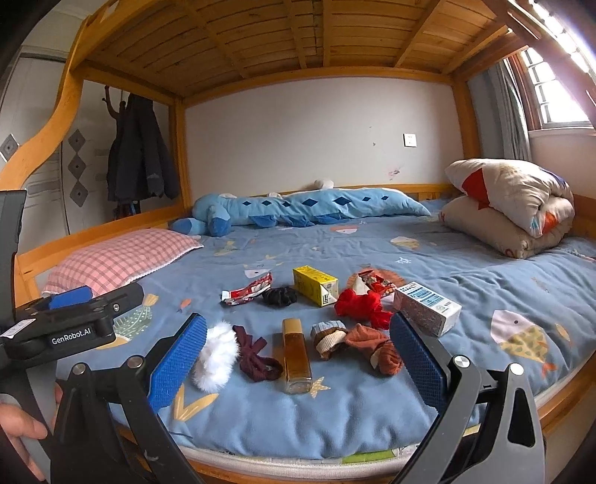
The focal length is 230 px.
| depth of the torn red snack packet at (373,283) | 445mm |
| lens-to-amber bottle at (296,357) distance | 264mm |
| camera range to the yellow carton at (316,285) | 411mm |
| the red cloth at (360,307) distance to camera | 335mm |
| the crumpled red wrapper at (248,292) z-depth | 471mm |
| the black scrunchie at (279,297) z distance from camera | 413mm |
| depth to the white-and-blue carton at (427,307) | 293mm |
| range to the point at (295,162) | 1363mm |
